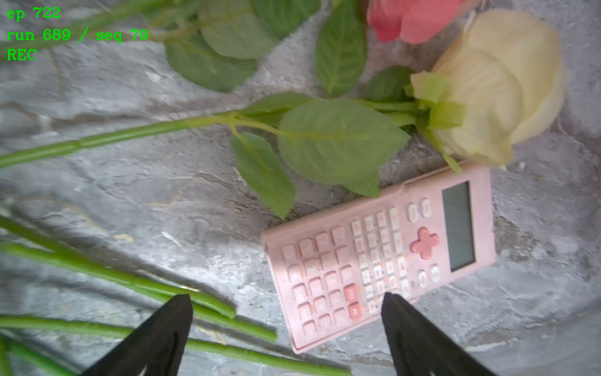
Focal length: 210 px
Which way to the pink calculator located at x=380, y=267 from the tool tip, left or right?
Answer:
right
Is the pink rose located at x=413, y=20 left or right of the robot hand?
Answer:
right
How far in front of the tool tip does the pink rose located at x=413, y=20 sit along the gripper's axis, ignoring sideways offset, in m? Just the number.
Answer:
0.072
